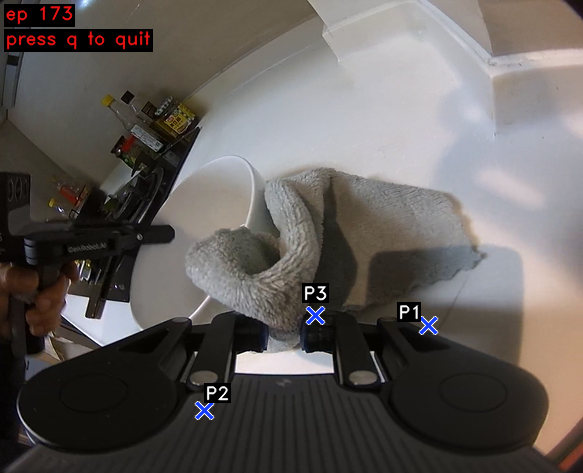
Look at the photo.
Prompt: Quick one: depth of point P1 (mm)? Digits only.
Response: 145

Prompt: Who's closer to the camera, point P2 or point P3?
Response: point P2

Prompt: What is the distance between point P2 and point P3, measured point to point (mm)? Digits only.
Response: 70

